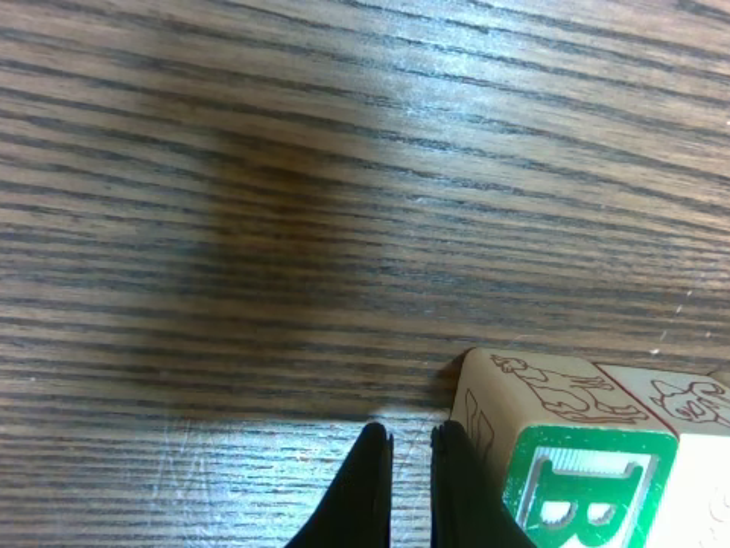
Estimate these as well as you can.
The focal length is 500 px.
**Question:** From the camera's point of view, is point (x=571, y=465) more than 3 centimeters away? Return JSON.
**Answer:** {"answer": true}

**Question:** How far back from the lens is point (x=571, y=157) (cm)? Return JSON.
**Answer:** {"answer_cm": 9.5}

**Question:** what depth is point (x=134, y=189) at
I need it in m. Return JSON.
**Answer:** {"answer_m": 0.090}

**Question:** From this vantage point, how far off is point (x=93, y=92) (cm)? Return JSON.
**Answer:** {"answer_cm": 8.6}

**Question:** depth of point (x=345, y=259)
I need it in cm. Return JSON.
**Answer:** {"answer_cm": 9.6}

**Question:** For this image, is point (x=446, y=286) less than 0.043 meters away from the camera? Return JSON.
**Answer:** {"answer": false}

